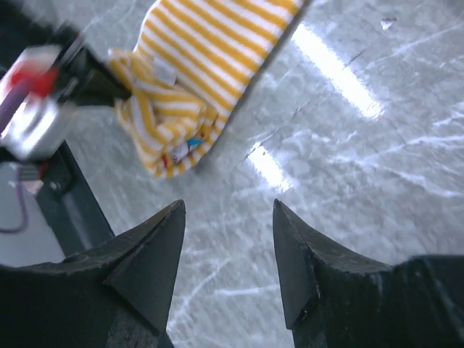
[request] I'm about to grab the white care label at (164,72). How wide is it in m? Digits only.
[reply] 0.022
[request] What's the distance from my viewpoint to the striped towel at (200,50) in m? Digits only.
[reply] 0.323
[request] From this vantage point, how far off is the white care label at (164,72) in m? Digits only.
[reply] 0.338
